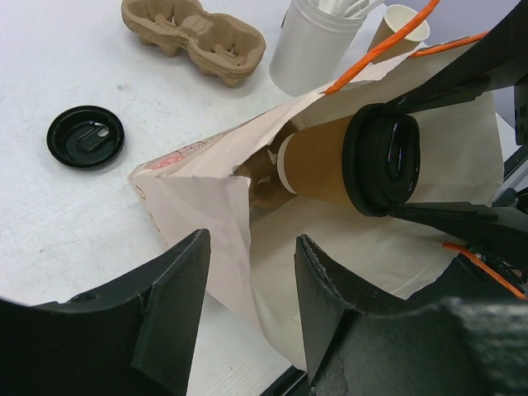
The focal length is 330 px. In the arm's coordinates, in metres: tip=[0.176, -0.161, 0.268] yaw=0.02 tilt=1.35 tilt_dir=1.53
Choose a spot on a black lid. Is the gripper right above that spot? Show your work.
Black lid: pixel (87, 134)
Spot straight below the gripper: (204, 312)
Gap right in the picture ≈ -0.174 m
Gap up in the picture ≈ 0.214 m
Picture right, in the arm's axes = (cos(yaw), sin(yaw)) = (cos(0.02), sin(0.02)) = (1.000, 0.020)
Picture up, in the arm's axes = (-sin(yaw), cos(yaw)) = (-0.020, 1.000)
Move = gap right × picture right + gap up × picture up = -0.174 × (1.000, 0.020) + 0.214 × (-0.020, 1.000) = (-0.178, 0.211) m
Target = tip + move = (0.176, -0.161) + (-0.178, 0.211) = (-0.002, 0.050) m
Distance to move = √((-0.178)² + 0.211²) = 0.276 m
Lined up (within 0.02 m)? 0.276 ≥ 0.02, so no
